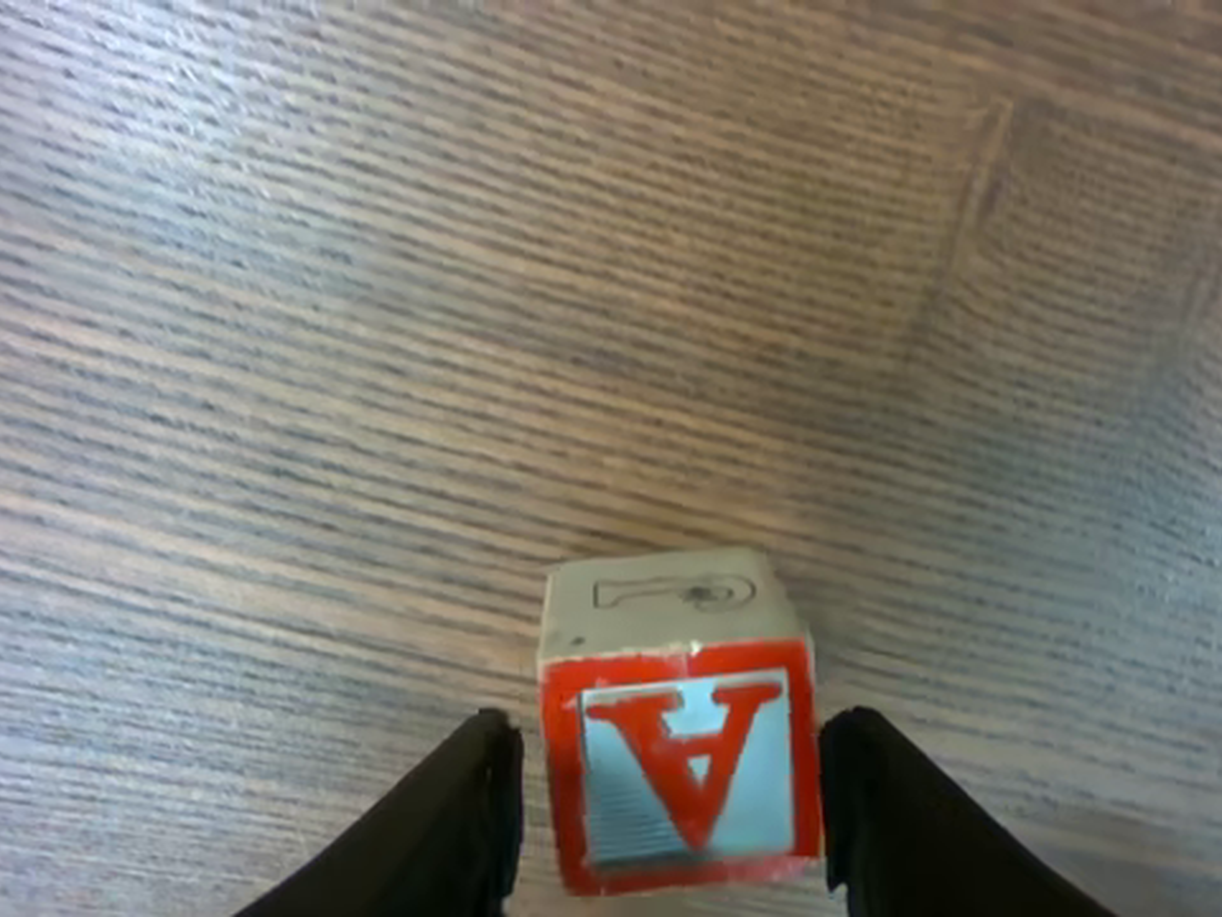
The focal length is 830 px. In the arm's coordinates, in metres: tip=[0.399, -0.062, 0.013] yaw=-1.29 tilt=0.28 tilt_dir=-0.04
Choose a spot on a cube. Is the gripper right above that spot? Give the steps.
Cube: pixel (683, 780)
Going straight down, the gripper lands at: (676, 753)
Gap right in the image: about -0.001 m
Gap up in the image: about 0.004 m
Image right, in the arm's axes = (cos(yaw), sin(yaw)) = (cos(-1.29), sin(-1.29)) = (0.277, -0.961)
Image up, in the arm's axes = (-sin(yaw), cos(yaw)) = (0.961, 0.277)
Move = gap right * image right + gap up * image up = -0.001 * (0.277, -0.961) + 0.004 * (0.961, 0.277) = (0.004, 0.002) m
Goal = tip + move = (0.399, -0.062) + (0.004, 0.002) = (0.403, -0.060) m
Distance to move = sqrt(0.004^2 + 0.002^2) = 0.004 m
Lined up (within 0.02 m)? 0.004 < 0.02, so yes
